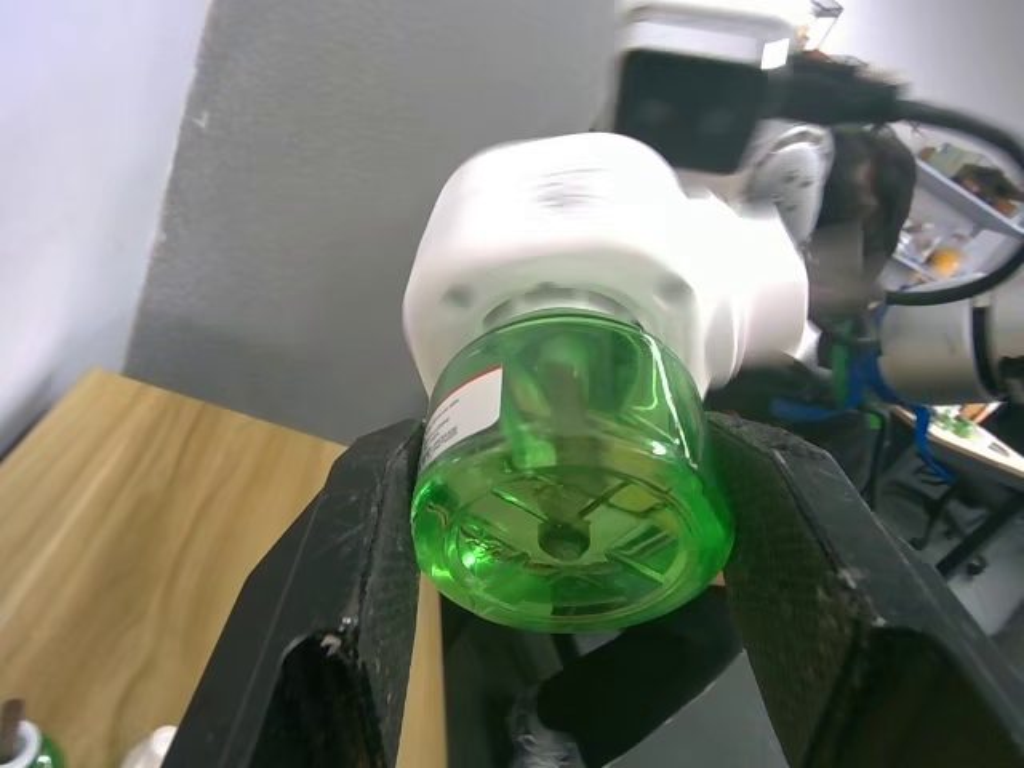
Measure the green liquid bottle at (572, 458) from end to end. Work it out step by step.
Real size ~ 4.8 cm
Edges: (572, 312), (572, 631)
Size in the image = 631 - 312 = 319 px
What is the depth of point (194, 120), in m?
0.615
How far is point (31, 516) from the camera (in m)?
0.372
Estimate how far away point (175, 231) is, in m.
0.665
